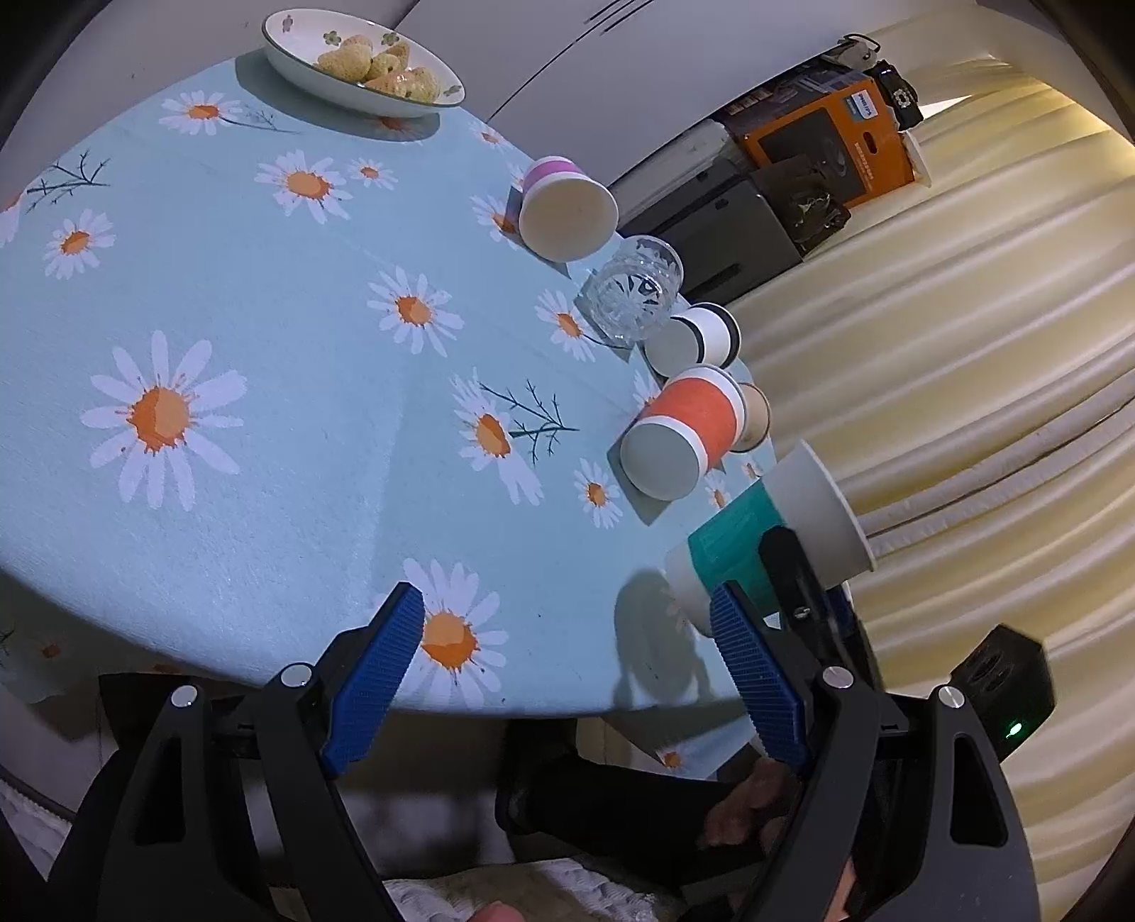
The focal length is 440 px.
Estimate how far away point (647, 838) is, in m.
0.341
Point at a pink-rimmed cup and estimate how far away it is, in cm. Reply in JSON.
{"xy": [569, 213], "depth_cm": 28.5}
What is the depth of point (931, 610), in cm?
69.6
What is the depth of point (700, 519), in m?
0.347
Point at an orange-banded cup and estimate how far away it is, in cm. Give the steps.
Location: (695, 420)
Endpoints: (651, 402), (718, 462)
Size in the image = sqrt((718 - 651)^2 + (462 - 402)^2) = 90 px
Physical size ≈ 5.8 cm
Distance = focal length * physical size / size in the image = 440 * 5.8 / 90 = 28.4 cm
